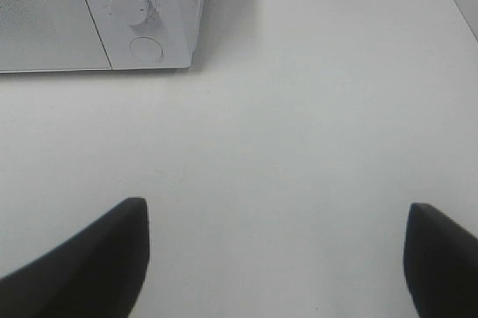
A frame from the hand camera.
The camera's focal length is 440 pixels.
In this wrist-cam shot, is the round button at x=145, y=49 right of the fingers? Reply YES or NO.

NO

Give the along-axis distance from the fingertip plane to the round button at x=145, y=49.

Still 39.5 centimetres.

